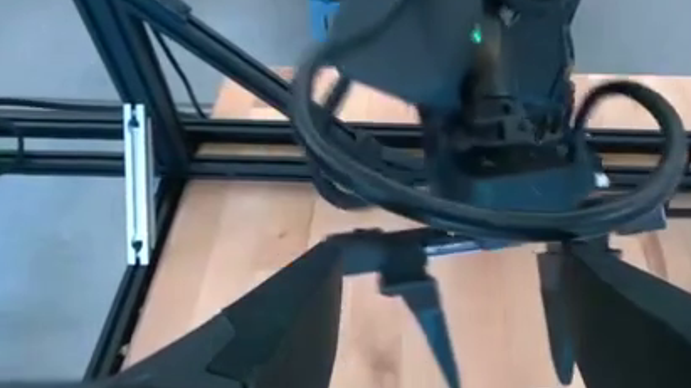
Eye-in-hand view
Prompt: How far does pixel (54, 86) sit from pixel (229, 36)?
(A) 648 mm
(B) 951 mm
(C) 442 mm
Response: A

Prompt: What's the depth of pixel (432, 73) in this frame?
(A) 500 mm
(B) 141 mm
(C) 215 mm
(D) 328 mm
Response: C

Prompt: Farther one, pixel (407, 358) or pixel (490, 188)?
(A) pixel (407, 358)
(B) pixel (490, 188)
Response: A

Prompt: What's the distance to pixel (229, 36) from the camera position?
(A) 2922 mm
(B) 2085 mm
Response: B

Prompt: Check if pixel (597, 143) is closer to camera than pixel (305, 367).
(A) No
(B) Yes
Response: A

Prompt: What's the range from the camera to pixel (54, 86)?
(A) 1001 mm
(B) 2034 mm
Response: B

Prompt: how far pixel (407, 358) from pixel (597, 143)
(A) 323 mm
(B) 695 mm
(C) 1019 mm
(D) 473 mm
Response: A

